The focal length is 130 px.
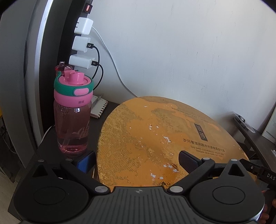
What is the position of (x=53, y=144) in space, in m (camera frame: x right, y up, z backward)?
(-0.199, -0.054, -0.244)

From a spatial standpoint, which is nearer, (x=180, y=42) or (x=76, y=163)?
(x=76, y=163)

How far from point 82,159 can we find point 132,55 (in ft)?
1.260

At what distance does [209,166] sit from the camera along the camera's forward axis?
0.082 meters

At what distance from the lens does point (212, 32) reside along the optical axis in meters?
0.322

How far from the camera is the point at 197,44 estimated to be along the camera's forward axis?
0.357 m

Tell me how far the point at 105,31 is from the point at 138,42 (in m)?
0.120

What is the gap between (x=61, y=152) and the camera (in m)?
0.240

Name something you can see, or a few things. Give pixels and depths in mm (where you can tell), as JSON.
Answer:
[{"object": "pink water bottle", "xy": [72, 117]}, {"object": "spiral notebook", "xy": [99, 106], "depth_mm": 402}, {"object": "large round orange gift box", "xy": [155, 134]}]

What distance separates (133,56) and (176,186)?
0.418m

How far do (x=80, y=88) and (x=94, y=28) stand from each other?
1.018ft

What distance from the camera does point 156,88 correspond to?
45.8cm

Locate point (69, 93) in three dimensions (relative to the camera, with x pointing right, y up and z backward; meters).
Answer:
(-0.102, 0.039, -0.162)

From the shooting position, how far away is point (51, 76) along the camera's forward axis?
28.6cm

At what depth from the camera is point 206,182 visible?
0.199ft

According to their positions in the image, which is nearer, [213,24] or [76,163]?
[76,163]

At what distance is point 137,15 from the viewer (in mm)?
308

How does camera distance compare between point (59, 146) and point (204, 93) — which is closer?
point (59, 146)
